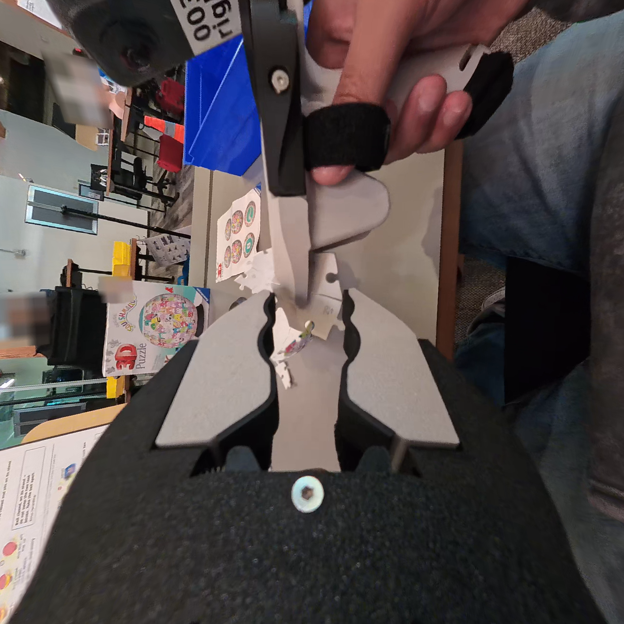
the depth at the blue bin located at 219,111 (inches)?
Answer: 14.0 in
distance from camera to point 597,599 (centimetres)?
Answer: 18.7 cm
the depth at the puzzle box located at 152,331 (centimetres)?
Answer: 55.3 cm
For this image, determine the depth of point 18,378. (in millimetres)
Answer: 4997 mm
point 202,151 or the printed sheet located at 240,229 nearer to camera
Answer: Point 202,151
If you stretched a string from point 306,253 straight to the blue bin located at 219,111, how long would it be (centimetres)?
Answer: 36.0 cm
